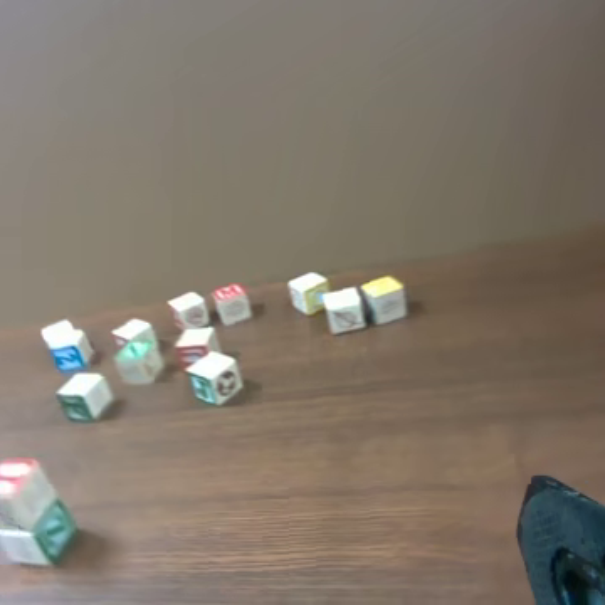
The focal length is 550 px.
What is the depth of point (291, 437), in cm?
39.0
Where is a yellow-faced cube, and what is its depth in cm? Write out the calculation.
Position in the image: (384, 298)
Edge pixels: (379, 278), (393, 319)
Size in pixels = sqrt((393 - 379)^2 + (319 - 278)^2) = 43 px
Real size: about 4.0 cm
Depth = focal length * real size / size in pixels = 550 * 4.0 / 43 = 51.2 cm
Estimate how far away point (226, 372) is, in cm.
44.6
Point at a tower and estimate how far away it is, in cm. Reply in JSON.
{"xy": [24, 508], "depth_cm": 32.6}
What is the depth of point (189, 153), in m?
0.59
